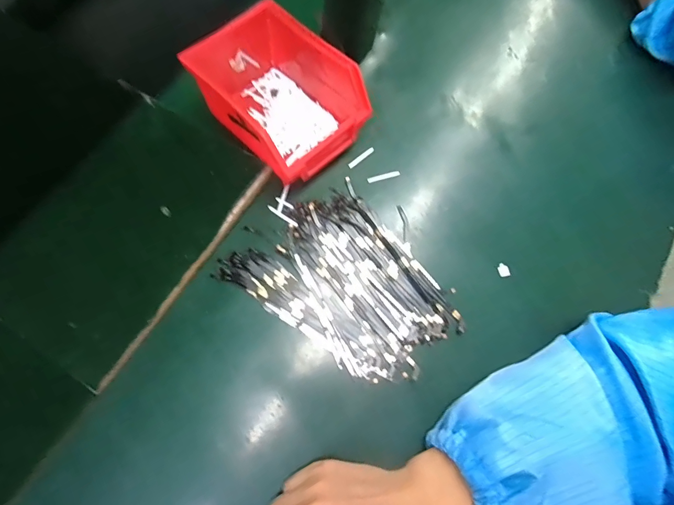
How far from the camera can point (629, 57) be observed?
18.24 inches

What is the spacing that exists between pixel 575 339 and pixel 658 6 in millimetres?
381

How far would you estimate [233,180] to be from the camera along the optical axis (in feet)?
1.246

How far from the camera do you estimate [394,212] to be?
1.235 feet

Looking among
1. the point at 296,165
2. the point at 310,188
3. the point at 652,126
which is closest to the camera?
the point at 296,165

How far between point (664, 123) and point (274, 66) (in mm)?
411

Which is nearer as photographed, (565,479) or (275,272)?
(565,479)

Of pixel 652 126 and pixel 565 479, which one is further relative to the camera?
pixel 652 126

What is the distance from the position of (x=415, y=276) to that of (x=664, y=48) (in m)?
0.377

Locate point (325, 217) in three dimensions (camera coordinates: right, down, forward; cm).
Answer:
(-1.2, -3.3, 36.2)

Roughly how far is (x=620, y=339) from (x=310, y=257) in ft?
0.760

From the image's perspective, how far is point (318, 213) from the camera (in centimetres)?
36.2

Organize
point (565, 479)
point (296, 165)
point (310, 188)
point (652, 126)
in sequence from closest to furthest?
point (565, 479), point (296, 165), point (310, 188), point (652, 126)

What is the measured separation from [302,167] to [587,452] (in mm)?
286

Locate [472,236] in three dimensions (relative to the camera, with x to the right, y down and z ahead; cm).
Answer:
(12.2, -1.5, 37.1)

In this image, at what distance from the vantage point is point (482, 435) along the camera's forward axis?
0.868 ft

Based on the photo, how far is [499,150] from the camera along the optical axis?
40.5 cm

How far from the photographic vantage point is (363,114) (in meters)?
0.361

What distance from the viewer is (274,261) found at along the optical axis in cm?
34.6

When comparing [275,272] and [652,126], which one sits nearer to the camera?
[275,272]

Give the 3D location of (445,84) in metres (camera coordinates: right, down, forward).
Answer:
(0.118, -0.187, 0.446)

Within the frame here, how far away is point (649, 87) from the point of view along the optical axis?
0.447 metres

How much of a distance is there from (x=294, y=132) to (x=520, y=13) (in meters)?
0.317
